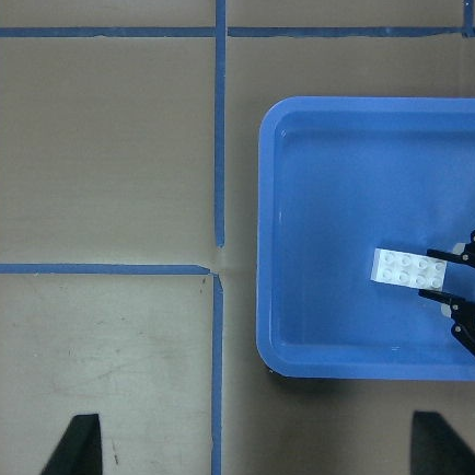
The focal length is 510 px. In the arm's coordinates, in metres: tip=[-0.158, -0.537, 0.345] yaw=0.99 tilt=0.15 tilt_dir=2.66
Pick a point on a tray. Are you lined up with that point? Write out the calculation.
Tray: pixel (326, 190)
Going straight down, the gripper lands at: (240, 305)
Gap right in the picture ~ 0.088 m
Gap up in the picture ~ 0.113 m
Picture right, in the arm's axes = (cos(yaw), sin(yaw)) = (cos(0.99), sin(0.99)) = (0.549, 0.836)
Picture up, in the arm's axes = (-sin(yaw), cos(yaw)) = (-0.836, 0.549)
Move = gap right * picture right + gap up * picture up = 0.088 * (0.549, 0.836) + 0.113 * (-0.836, 0.549) = (-0.046, 0.136) m
Goal = tip + move = (-0.158, -0.537) + (-0.046, 0.136) = (-0.204, -0.401) m
Length of the move = sqrt((-0.046)**2 + 0.136**2) = 0.144 m
Lined up (within 0.02 m)? 0.144 >= 0.02, so no
